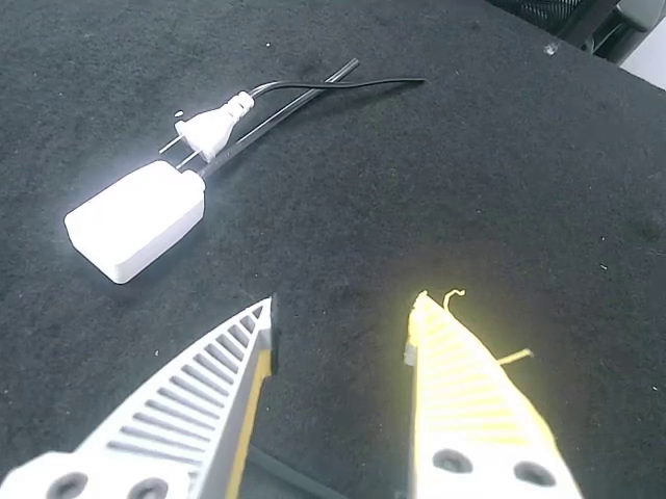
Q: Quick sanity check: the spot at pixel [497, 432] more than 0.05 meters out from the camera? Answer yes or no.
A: yes
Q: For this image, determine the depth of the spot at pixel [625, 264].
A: around 0.269 meters
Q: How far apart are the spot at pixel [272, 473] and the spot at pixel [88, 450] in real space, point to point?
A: around 0.108 meters
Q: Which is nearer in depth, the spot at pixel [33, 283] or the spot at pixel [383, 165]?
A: the spot at pixel [33, 283]
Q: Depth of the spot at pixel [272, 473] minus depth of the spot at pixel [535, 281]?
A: around -0.077 meters
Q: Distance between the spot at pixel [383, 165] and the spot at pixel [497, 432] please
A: around 0.197 meters
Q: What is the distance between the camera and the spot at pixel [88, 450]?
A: around 0.076 meters
